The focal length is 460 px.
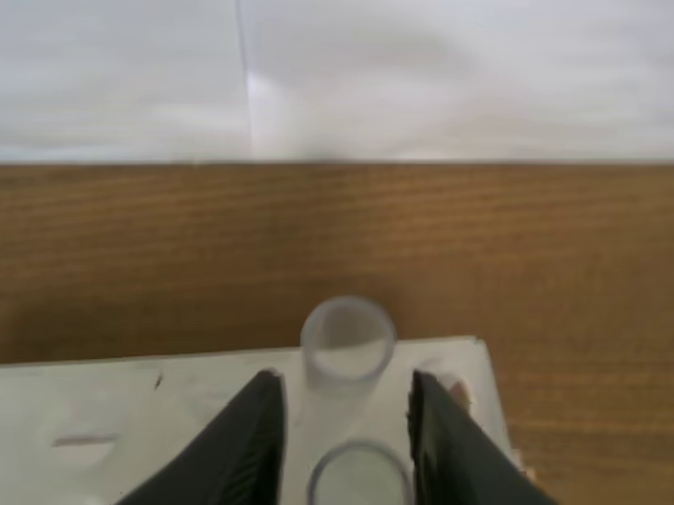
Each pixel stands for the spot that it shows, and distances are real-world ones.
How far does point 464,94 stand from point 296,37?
0.092 m

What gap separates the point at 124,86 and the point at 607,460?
11.23 inches

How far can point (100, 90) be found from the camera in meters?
0.226

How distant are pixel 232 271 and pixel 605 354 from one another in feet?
0.634

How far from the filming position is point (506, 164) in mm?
288

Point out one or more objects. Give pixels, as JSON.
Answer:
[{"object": "white perforated rack", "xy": [65, 407]}]

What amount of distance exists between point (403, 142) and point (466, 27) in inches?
2.86

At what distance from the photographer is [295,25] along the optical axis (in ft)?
0.675

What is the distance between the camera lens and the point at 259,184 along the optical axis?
26.6 centimetres

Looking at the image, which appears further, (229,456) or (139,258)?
(139,258)

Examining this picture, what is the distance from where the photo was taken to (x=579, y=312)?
237mm

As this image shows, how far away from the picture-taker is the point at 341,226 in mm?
254

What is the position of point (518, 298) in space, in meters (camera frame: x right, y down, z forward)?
(0.096, 0.024, 0.239)

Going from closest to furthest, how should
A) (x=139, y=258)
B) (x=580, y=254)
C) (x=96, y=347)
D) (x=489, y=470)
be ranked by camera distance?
(x=489, y=470) < (x=96, y=347) < (x=139, y=258) < (x=580, y=254)

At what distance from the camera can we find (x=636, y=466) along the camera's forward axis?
0.199 metres

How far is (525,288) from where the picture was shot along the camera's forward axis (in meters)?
0.242

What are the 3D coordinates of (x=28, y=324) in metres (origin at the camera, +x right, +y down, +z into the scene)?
(-0.143, 0.034, 0.214)
